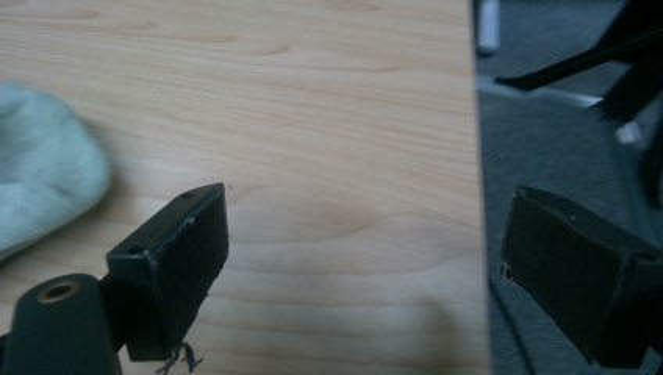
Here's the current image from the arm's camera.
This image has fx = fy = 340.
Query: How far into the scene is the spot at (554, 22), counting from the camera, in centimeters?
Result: Maybe 162.3 cm.
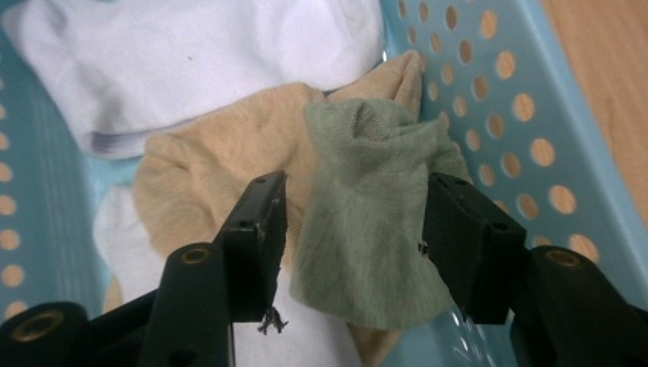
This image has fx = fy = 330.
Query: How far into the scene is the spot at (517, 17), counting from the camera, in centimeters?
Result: Maybe 9.6 cm.
